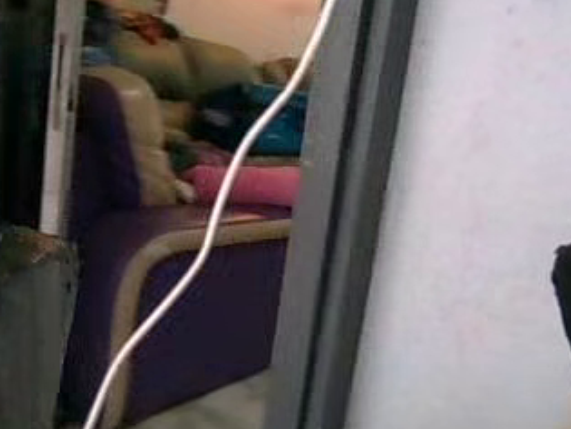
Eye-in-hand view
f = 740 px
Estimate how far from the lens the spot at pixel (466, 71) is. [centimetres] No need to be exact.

70cm

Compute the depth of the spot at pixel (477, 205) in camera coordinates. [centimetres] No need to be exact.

72cm

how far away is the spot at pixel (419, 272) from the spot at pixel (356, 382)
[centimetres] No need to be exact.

15cm

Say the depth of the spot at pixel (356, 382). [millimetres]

808mm

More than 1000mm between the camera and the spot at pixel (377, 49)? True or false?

False

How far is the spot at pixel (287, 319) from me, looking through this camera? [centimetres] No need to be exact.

80cm

